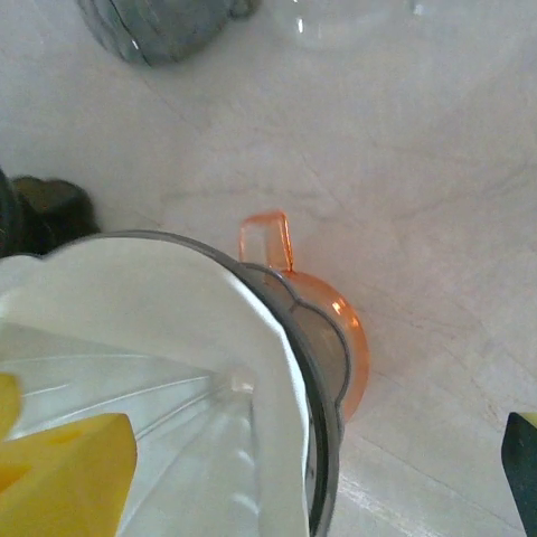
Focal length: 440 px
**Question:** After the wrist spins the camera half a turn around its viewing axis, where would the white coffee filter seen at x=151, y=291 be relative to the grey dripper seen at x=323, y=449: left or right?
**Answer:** right

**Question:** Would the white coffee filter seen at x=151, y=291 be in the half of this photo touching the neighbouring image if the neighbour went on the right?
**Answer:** no

